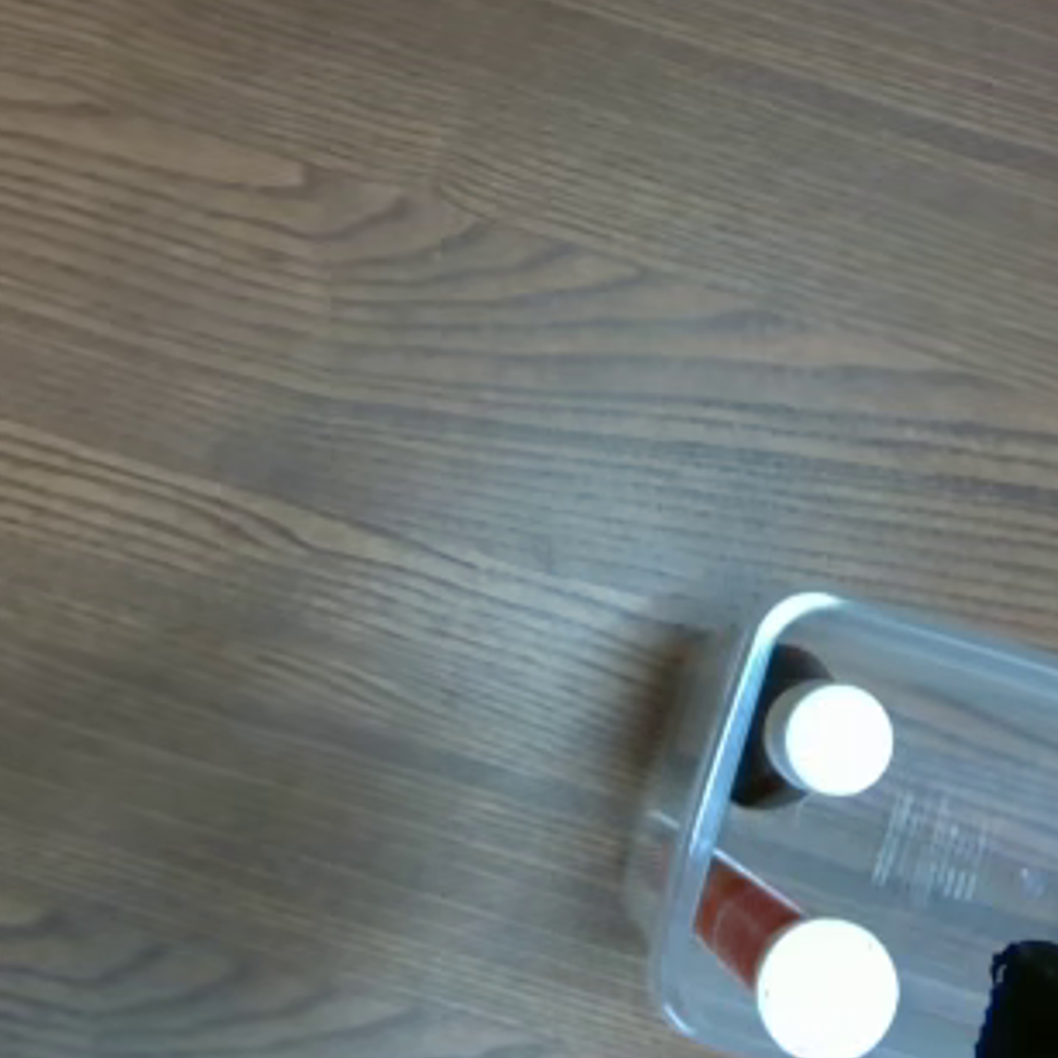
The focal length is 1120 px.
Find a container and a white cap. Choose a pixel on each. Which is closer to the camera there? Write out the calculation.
Container: at (1028, 828), depth ≈ 41.5 cm
White cap: at (828, 980), depth ≈ 26.5 cm
Comparison: 26.5 < 41.5
Answer: white cap
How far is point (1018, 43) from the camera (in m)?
0.430
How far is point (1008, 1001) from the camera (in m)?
0.093
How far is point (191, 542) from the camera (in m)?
0.401
